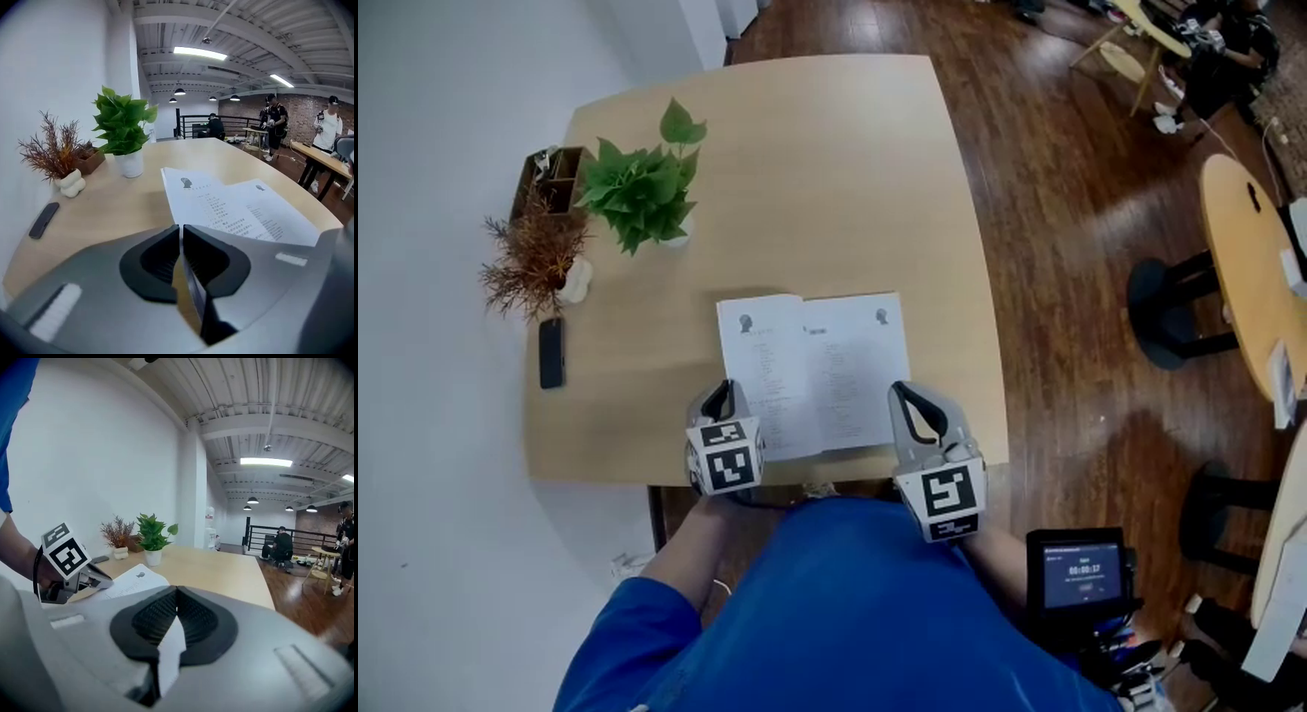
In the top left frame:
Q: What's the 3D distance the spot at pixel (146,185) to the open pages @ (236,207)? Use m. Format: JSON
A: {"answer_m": 0.264}
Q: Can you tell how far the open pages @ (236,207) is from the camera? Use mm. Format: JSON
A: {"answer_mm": 204}
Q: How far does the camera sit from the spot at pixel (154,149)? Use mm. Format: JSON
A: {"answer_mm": 663}
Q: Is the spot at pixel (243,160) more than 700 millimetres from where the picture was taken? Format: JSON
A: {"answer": false}
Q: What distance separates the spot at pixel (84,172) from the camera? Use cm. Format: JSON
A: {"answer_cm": 41.5}
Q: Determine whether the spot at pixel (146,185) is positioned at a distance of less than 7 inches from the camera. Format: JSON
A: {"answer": false}
